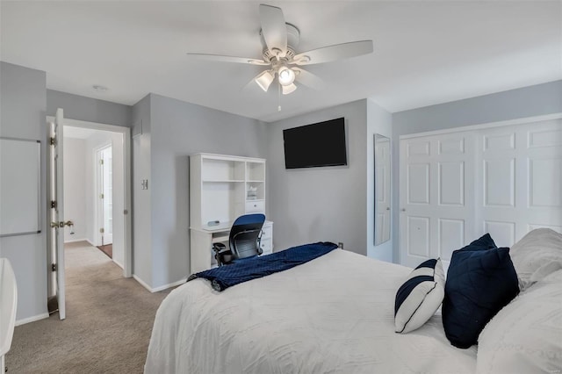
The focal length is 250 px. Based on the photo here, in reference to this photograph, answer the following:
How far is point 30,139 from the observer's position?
7.85 feet

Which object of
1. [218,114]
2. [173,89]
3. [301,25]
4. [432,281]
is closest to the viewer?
[432,281]

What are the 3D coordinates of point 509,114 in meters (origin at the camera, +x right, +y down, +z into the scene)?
(2.76, -0.87, 3.00)

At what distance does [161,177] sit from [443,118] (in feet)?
12.8

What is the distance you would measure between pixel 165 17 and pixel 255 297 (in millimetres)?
1920

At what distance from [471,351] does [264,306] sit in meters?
0.89

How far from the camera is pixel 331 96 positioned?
318 cm

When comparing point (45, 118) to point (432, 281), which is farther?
point (45, 118)

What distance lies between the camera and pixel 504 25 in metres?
1.78

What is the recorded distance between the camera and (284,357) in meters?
0.99

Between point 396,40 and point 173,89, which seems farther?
point 173,89

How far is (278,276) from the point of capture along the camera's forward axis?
1.77 metres

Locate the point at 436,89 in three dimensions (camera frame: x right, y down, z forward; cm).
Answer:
(189, -118, 301)

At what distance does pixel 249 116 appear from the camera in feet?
13.7

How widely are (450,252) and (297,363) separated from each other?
3.38m

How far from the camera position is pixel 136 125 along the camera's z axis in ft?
11.2

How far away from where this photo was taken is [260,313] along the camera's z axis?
1.23 m

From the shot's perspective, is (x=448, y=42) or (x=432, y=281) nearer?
(x=432, y=281)

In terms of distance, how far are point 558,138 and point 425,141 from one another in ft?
4.29

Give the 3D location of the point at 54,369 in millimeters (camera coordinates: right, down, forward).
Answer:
(-1623, 1308, 1782)

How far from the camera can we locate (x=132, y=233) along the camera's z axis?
3535mm

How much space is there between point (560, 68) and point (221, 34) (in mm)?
3247

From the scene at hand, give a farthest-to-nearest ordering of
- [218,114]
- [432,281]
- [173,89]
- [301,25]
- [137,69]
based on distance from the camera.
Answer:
1. [218,114]
2. [173,89]
3. [137,69]
4. [301,25]
5. [432,281]
